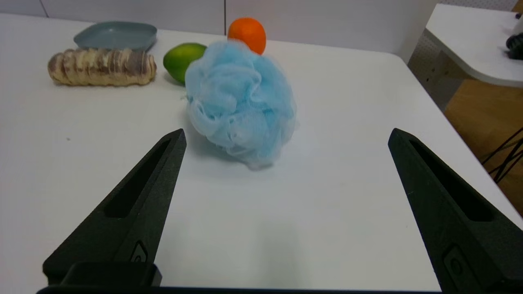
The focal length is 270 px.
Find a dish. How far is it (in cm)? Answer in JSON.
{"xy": [116, 36], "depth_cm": 54.0}
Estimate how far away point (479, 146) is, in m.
1.635
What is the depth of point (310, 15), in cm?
56.8
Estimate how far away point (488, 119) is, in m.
1.863
